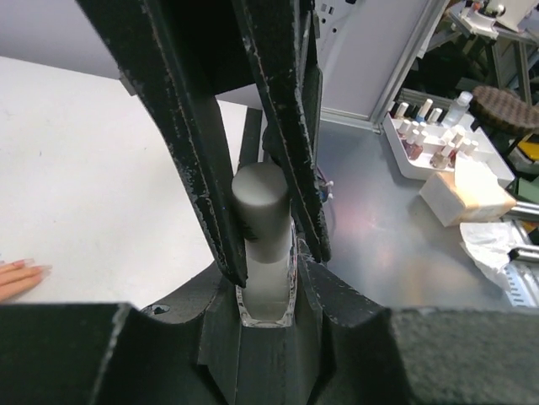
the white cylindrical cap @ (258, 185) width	0.6 inches.
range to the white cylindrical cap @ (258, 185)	3.6 inches.
